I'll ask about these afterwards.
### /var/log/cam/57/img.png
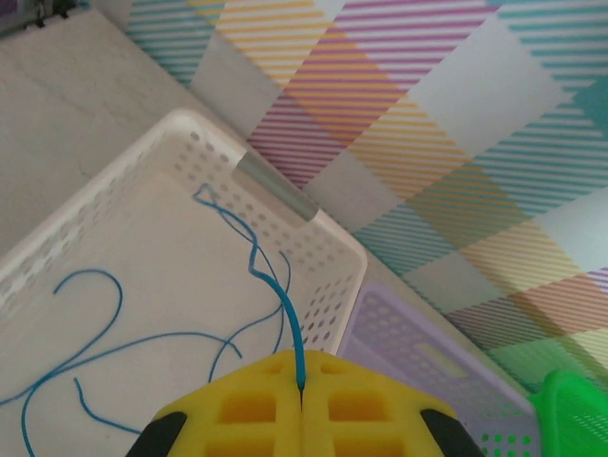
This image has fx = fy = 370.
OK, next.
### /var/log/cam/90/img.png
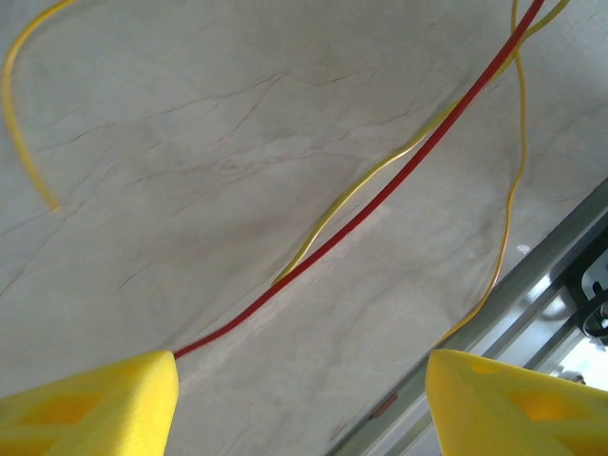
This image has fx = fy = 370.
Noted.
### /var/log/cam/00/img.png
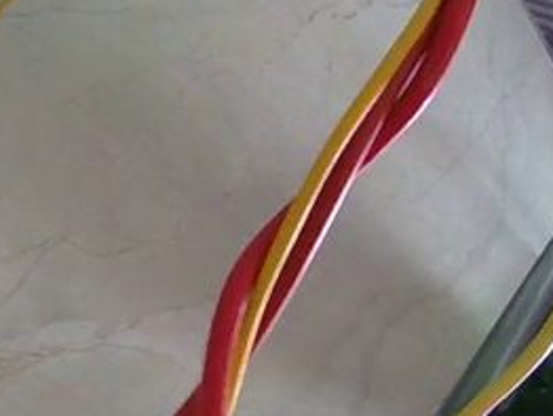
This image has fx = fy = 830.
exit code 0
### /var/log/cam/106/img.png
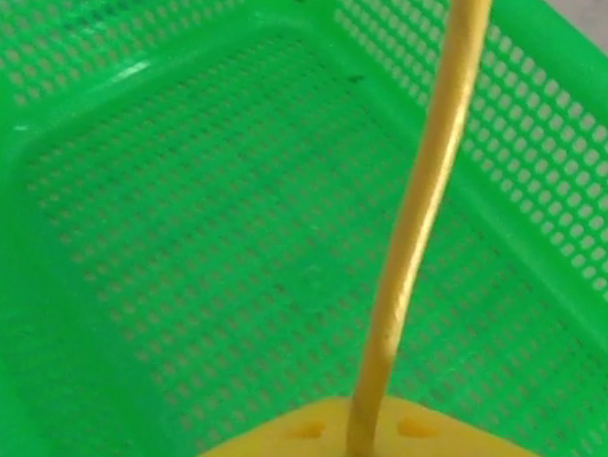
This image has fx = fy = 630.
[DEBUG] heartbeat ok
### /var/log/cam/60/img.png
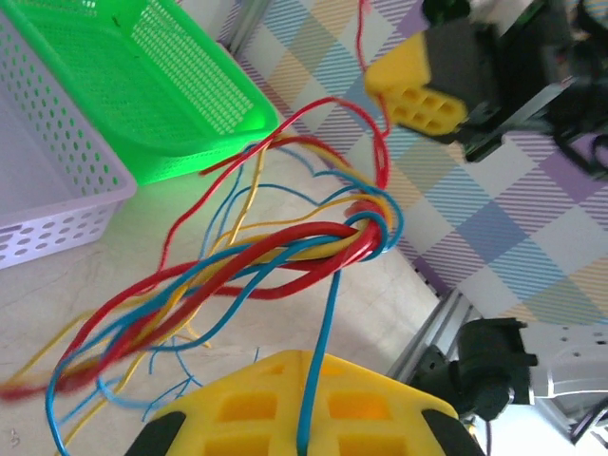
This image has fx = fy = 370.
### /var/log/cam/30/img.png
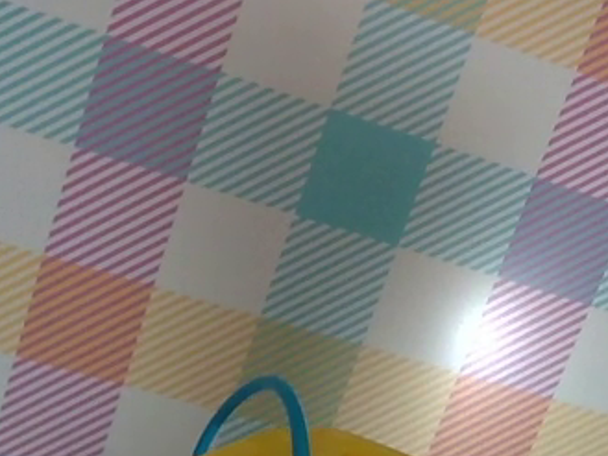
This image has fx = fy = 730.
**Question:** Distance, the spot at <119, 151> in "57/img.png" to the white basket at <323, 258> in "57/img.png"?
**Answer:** 215 mm.

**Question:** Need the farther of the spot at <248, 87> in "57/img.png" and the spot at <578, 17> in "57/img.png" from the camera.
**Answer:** The spot at <248, 87> in "57/img.png".

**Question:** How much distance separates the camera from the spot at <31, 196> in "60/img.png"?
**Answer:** 342 mm.

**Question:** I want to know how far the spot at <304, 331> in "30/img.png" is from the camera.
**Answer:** 592 mm.

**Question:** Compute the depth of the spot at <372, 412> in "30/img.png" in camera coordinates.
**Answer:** 615 mm.

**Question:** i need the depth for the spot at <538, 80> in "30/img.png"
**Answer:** 561 mm.

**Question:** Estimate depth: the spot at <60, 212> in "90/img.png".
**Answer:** 145 mm.

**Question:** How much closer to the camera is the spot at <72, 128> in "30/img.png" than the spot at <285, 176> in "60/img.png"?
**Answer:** 90 mm.

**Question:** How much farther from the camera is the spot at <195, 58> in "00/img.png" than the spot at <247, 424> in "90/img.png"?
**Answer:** 161 mm.

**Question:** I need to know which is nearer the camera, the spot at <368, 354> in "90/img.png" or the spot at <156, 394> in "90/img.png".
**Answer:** The spot at <156, 394> in "90/img.png".

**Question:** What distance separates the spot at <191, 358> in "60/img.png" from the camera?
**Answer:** 338 mm.

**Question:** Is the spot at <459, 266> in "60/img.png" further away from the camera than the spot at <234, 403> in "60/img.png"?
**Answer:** Yes.

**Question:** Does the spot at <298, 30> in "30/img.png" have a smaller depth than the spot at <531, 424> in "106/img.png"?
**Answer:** No.

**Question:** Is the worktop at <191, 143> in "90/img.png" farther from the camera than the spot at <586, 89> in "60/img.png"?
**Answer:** No.

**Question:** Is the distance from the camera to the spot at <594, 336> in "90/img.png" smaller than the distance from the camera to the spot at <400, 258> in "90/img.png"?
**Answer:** No.

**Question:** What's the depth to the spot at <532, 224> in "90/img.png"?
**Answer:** 215 mm.

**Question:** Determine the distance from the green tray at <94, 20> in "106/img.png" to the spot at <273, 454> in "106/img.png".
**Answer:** 295 mm.

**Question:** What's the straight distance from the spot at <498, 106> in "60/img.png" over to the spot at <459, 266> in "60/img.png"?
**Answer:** 563 mm.

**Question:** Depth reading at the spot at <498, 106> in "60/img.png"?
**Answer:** 214 mm.

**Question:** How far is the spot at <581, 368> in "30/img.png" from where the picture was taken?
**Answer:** 624 mm.

